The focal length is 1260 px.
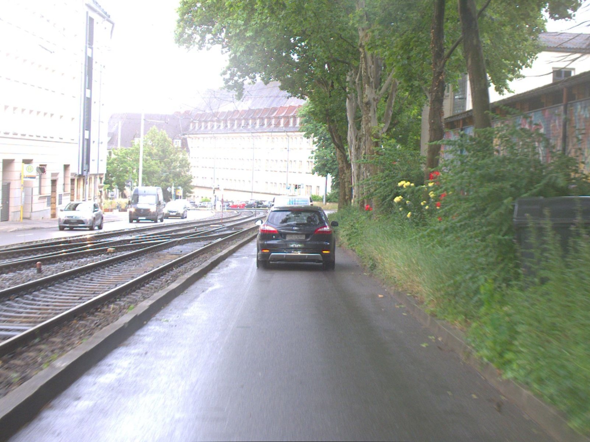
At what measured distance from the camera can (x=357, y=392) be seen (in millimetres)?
11240

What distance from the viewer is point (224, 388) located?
447 inches

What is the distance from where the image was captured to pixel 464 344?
45.2ft

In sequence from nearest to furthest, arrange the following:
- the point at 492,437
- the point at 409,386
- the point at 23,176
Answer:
the point at 492,437
the point at 409,386
the point at 23,176

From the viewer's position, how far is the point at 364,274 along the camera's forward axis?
1063 inches

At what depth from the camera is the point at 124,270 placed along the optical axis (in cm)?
2756

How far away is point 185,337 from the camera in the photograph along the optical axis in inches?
600

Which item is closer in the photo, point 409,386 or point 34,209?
point 409,386

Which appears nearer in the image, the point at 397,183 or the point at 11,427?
the point at 11,427

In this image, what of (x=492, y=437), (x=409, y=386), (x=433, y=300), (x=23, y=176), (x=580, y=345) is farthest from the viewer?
(x=23, y=176)

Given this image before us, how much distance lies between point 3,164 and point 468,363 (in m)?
57.6

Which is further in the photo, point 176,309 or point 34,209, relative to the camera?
point 34,209

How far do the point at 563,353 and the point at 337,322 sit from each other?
284 inches

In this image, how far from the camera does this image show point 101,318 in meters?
17.3

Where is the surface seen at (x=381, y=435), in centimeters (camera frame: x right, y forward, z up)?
(64, 936, -158)

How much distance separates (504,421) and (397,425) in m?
0.89

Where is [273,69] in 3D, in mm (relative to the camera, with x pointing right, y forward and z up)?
(-1316, 77925, 9295)

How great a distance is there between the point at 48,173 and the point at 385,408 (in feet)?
228

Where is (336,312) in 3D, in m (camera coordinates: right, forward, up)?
(0.61, 18.70, -1.34)

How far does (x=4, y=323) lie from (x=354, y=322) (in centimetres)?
478

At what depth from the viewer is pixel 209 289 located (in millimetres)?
22312

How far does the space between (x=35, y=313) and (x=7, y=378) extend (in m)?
6.72

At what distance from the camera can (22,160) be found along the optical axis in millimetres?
72195
